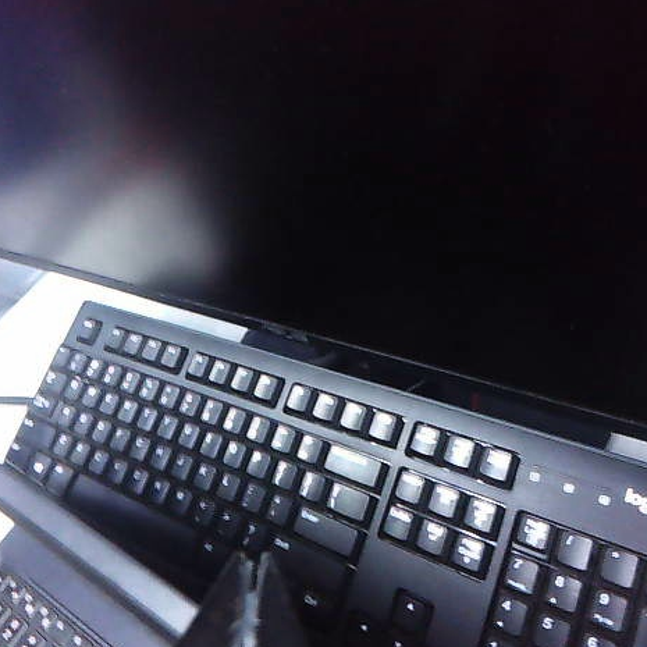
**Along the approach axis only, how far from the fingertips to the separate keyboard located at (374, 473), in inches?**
It's 7.5 in.

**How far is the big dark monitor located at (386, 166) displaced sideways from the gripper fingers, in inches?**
Roughly 1.1 in right for the big dark monitor located at (386, 166).

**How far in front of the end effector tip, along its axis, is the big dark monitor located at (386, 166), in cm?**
Approximately 12.4 cm.

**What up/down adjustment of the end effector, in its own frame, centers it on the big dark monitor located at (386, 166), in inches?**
For the arm to point straight at the big dark monitor located at (386, 166), its up/down shift in gripper coordinates is 0.8 in up.

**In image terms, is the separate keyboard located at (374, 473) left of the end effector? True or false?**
false

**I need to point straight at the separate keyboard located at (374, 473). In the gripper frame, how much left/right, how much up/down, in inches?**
In the gripper frame, pointing the fingers straight at the separate keyboard located at (374, 473) calls for a shift of 1.6 in right and 6.8 in down.

